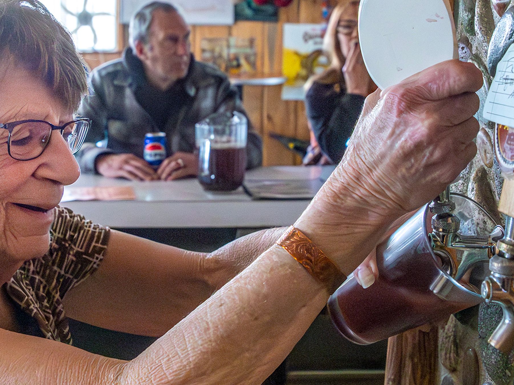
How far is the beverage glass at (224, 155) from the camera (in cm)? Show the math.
Opposite edges: (222, 111), (222, 190)
Real size ≈ 23.6 cm
Size in the image = 190 − 111 = 79 px
Focal length ≈ 810 px
Depth = focal length × real size / size in the image = 810 × 23.6 / 79 = 242.0 cm
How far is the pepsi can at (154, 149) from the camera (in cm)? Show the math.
Opposite edges: (154, 132), (154, 167)
Real size ≈ 12.1 cm
Size in the image = 167 − 132 = 35 px
Depth = focal length × real size / size in the image = 810 × 12.1 / 35 = 280.0 cm
